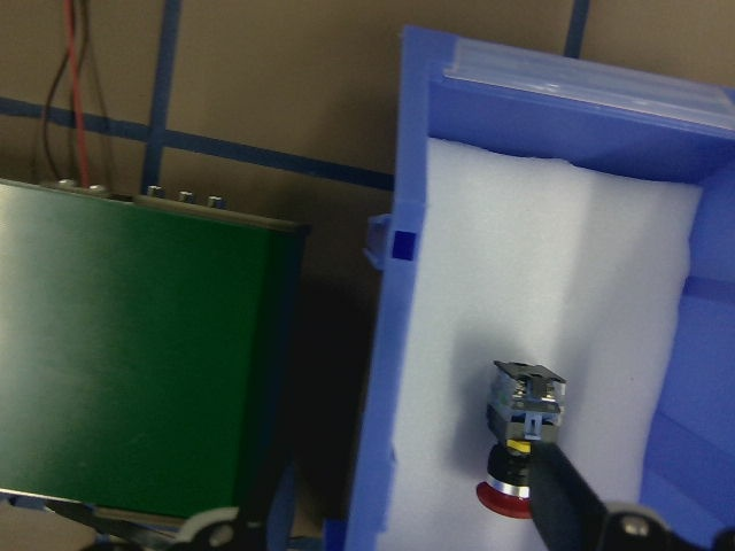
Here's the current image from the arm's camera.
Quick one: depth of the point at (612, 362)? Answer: ~31.5 centimeters
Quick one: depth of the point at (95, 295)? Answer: ~25.3 centimeters
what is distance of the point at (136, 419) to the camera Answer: ~25.9 centimeters
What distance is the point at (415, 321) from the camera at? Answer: ~30.5 centimeters
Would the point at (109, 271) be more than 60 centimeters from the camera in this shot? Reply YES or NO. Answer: NO
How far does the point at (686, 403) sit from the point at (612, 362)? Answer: ~4.3 centimeters
